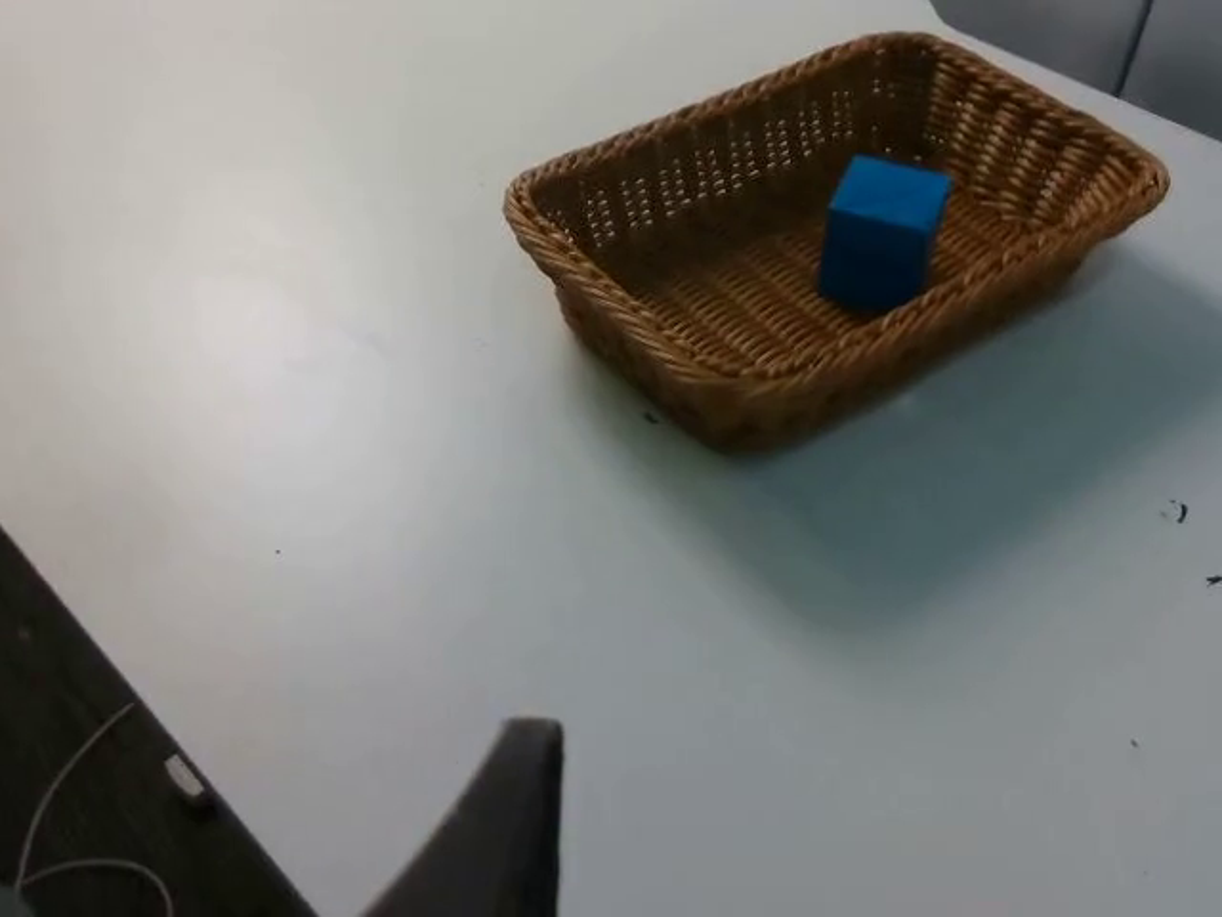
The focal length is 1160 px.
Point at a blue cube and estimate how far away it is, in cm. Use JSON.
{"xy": [888, 205], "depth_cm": 52.9}
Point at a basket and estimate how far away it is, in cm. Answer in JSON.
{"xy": [676, 230], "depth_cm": 59.9}
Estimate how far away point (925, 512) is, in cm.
49.6
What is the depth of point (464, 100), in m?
0.713
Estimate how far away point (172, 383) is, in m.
0.540
